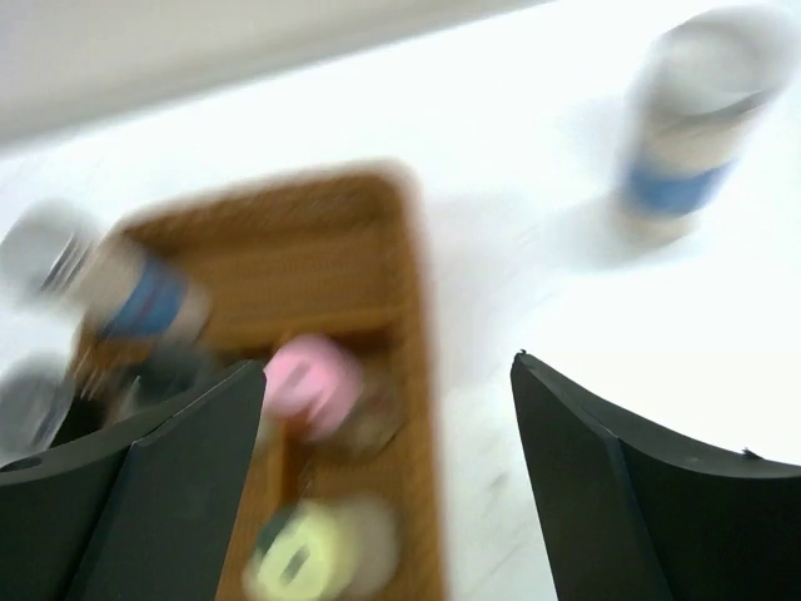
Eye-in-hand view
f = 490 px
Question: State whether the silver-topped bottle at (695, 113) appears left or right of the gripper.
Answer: right

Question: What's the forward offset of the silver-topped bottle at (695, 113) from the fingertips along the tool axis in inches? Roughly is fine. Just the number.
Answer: 6

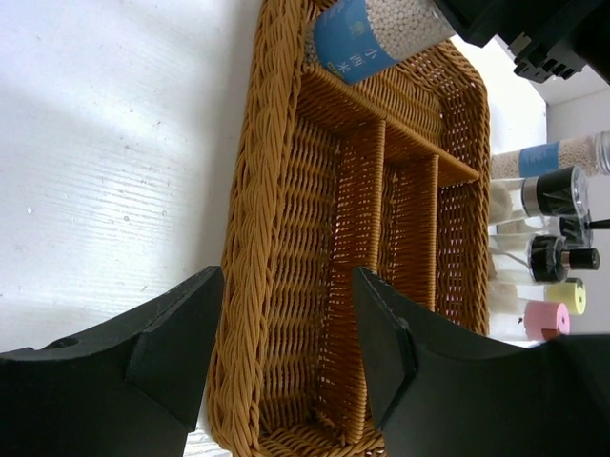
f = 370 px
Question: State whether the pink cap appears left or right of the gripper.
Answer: right

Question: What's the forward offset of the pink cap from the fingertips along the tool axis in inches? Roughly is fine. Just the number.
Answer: 4

